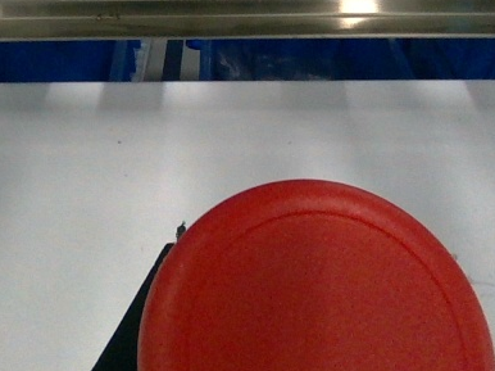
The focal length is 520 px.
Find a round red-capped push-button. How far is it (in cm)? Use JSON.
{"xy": [309, 316], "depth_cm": 6.3}
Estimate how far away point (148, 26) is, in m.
0.361
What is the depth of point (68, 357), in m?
0.308
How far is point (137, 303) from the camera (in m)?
0.076
